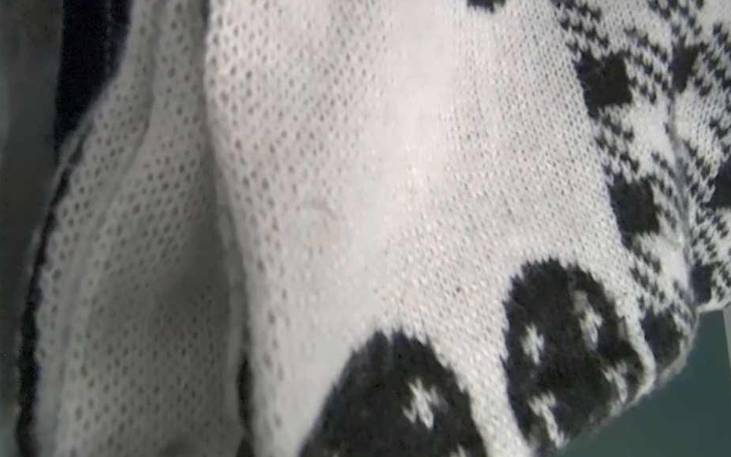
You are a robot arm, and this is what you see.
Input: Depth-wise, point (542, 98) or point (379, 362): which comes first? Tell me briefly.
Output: Closer: point (379, 362)
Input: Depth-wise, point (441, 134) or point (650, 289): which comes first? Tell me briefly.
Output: Closer: point (441, 134)
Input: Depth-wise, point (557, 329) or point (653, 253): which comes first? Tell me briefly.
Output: Closer: point (557, 329)
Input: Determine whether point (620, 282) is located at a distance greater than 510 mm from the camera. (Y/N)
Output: N.
